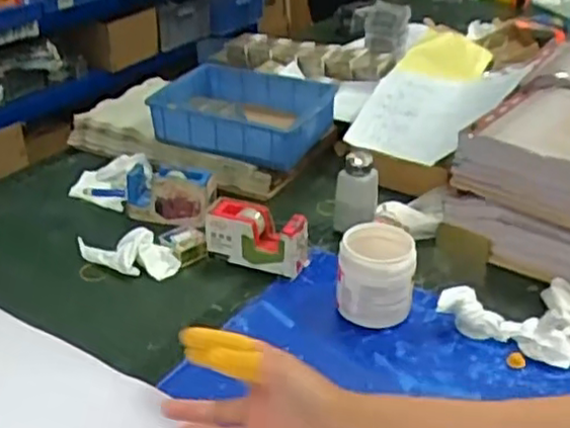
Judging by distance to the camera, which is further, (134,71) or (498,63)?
(134,71)

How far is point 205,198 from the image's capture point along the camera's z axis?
1042mm

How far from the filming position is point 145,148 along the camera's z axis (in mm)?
1193

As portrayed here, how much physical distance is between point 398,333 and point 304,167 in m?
0.402

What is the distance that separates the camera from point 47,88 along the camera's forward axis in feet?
7.173

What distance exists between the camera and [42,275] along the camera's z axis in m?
0.924

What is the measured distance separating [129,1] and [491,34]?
4.065 feet

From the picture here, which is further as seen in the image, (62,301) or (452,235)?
(452,235)

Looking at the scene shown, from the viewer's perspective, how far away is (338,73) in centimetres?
132.5

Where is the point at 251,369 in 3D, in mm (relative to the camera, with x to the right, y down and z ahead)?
(-23, 108, 477)

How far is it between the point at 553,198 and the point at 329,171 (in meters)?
0.395

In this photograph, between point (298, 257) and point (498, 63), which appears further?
point (498, 63)

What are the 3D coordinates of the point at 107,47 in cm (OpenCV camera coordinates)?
(-59.4, -56.0, 228.8)

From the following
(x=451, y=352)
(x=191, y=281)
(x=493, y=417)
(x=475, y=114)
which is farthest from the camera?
(x=475, y=114)

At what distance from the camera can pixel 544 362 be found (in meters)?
0.828

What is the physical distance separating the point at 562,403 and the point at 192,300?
22.57 inches

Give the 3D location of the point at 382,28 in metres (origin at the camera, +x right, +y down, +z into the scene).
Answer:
(0.224, -0.428, 1.586)

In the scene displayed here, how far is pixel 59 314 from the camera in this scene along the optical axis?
871 millimetres

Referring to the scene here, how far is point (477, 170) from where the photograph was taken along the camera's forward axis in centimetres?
97.6

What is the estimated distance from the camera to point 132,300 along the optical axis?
3.005 ft

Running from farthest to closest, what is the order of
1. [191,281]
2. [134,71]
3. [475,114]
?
1. [134,71]
2. [475,114]
3. [191,281]

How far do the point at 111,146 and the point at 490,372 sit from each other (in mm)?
756

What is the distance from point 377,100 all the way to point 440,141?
0.143 metres
